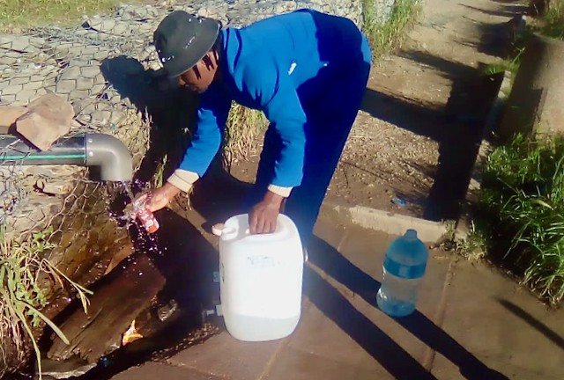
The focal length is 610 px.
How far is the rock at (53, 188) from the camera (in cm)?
331.2
